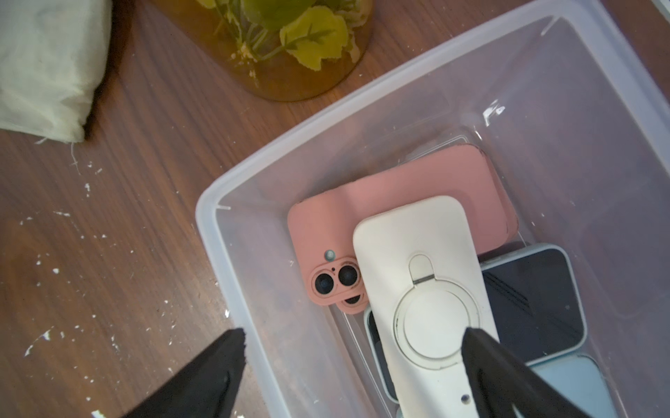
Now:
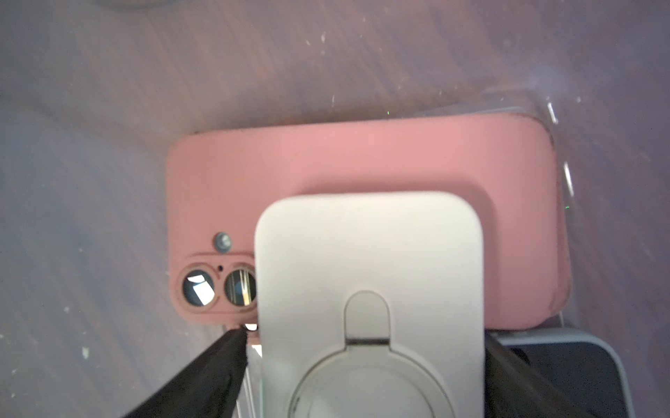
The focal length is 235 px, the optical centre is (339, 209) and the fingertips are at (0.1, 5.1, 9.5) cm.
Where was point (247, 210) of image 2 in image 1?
[338, 234]
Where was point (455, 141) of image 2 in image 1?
[436, 168]
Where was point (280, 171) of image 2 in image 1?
[352, 208]
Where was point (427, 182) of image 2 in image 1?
[429, 192]
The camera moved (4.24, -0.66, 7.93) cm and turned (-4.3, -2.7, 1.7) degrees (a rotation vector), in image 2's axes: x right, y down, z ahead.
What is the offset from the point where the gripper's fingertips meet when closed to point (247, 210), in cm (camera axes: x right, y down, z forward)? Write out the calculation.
In image 1: (338, 234)
Lens distortion: small
Without the rotation = (338, 234) rotated by (4.3, 2.7, -1.7) degrees = (350, 216)
Parallax in x = 350 - 247 = 103 px
Pixels from centre = 350 - 339 = 11 px
Depth = (focal length * move right - pixels from centre * move ahead) / parallax = (235 * 4.24 - 11 * 7.93) / 103 = (996.4 - 87.23) / 103 = 909.17 / 103 = 8.8 cm
Right of the camera = (x - centre x) * depth / focal length = (247 - 339) * 8.8 / 235 = -3.4 cm
Down from the camera = (y - centre y) * depth / focal length = (210 - 209) * 8.8 / 235 = 0.0 cm
Offset = (right, down, depth) - fingertips = (-3.4, 0.0, 8.8) - (0.1, 5.1, 9.5) = (-3.5, -5.1, -0.7) cm
Is that point where the fingertips would close? no
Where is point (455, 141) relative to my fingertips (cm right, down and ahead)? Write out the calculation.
In image 1: (436, 168)
Lens distortion: small, but non-square pixels can throw off triangulation
Depth ≈ 8.8 cm
Right of the camera = (x - centre x) * depth / focal length = (455 - 339) * 8.8 / 235 = 4.3 cm
Down from the camera = (y - centre y) * depth / focal length = (141 - 209) * 8.8 / 235 = -2.5 cm
Offset = (right, down, depth) - fingertips = (4.3, -2.5, 8.8) - (0.1, 5.1, 9.5) = (4.2, -7.6, -0.7) cm
Is that point where the fingertips would close? no
